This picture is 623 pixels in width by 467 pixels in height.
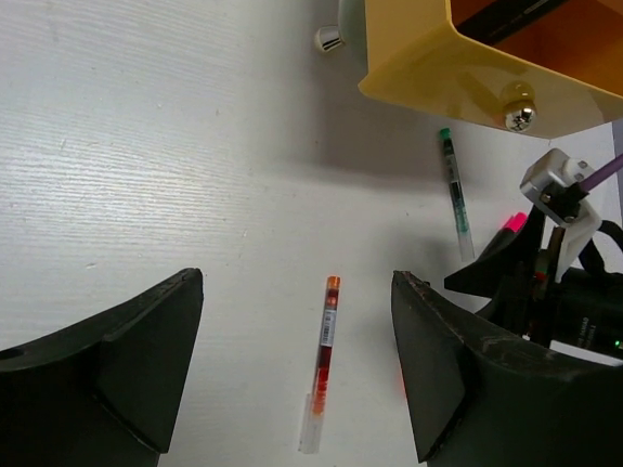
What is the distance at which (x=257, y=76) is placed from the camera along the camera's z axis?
1.169 ft

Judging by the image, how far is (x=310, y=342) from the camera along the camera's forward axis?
0.352 metres

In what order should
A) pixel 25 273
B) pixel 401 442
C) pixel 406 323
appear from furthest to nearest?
pixel 401 442 → pixel 25 273 → pixel 406 323

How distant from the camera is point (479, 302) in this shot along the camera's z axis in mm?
454

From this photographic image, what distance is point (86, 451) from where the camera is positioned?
75 millimetres

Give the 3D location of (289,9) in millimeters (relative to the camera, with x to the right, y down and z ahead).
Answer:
(-19, -202, 379)

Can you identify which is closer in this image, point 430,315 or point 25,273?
point 430,315

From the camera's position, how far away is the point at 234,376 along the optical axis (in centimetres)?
31.8

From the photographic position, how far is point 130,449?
0.093 metres

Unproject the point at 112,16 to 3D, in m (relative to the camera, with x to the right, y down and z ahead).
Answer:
(-0.145, -0.157, 0.305)

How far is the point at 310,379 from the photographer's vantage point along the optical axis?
34.8 cm

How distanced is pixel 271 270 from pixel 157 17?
0.699 ft

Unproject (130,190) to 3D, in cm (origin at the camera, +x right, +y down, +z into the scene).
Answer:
(-12.7, -3.0, 29.8)

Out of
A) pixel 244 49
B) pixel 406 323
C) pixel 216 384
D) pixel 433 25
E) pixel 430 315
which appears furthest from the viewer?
pixel 244 49

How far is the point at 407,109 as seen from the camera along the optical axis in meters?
0.436

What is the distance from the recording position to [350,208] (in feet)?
1.270

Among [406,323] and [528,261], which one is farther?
[528,261]

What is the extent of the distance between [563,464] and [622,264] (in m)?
0.690

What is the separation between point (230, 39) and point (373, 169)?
0.557ft

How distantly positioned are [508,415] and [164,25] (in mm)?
350

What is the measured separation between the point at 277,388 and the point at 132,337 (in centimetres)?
26.0

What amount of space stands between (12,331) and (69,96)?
156 mm

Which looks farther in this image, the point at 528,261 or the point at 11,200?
the point at 528,261
